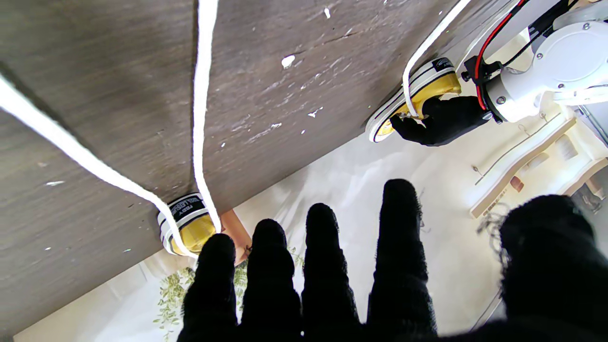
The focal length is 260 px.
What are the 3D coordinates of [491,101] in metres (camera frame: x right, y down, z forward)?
(0.285, -0.111, 0.386)

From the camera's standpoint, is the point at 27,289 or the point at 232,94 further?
the point at 27,289

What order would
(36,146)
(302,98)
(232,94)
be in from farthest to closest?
(302,98) → (232,94) → (36,146)

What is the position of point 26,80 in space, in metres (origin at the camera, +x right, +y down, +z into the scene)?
(-0.104, -0.036, 0.096)

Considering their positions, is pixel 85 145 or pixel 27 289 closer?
pixel 85 145

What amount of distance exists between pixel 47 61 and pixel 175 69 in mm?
50

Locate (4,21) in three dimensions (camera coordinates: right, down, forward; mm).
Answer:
(-91, -47, 77)

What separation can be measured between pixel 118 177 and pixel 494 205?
0.976 m

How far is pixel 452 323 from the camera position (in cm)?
65.5

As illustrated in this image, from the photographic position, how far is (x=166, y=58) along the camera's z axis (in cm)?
12.4

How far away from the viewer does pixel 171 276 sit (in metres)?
0.505

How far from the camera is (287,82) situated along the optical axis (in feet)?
0.700

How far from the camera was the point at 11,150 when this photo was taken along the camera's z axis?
11.9 centimetres

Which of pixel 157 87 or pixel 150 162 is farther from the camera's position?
pixel 150 162

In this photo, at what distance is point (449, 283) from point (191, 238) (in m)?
0.680

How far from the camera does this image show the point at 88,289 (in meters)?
0.449

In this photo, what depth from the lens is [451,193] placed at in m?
0.775

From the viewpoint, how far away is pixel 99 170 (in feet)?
0.556

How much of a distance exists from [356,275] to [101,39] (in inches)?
25.05

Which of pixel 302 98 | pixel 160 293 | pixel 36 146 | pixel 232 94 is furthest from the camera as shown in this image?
pixel 160 293

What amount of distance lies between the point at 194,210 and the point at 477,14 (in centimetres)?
49.1

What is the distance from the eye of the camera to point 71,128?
127 mm

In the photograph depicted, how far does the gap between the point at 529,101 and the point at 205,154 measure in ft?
1.422
